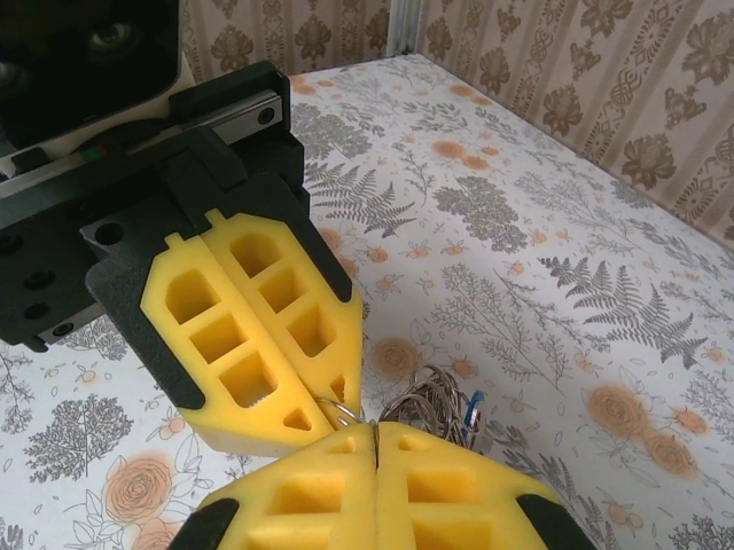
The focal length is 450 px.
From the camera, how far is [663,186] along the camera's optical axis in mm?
551

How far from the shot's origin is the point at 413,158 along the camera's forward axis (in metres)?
0.557

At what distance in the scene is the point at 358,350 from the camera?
0.112 m

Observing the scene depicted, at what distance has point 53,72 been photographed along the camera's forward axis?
0.077 meters

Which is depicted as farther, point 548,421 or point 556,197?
point 556,197

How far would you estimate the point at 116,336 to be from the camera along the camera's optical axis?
13.83 inches

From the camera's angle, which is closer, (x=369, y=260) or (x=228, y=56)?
(x=369, y=260)

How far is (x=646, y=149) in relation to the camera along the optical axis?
55.3 cm

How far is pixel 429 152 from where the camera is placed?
570mm

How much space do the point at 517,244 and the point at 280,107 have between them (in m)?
0.371

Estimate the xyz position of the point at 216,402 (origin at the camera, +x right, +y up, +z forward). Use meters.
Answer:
(-0.033, -0.028, 0.097)

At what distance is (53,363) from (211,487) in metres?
0.160

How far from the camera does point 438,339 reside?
37.3 centimetres

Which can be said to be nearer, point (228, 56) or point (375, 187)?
point (375, 187)

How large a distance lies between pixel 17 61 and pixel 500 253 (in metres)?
0.422

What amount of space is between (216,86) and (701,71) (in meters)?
0.557

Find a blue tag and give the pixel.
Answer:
(473,402)

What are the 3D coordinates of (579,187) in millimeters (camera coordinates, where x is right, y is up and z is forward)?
(255, 106, 542)
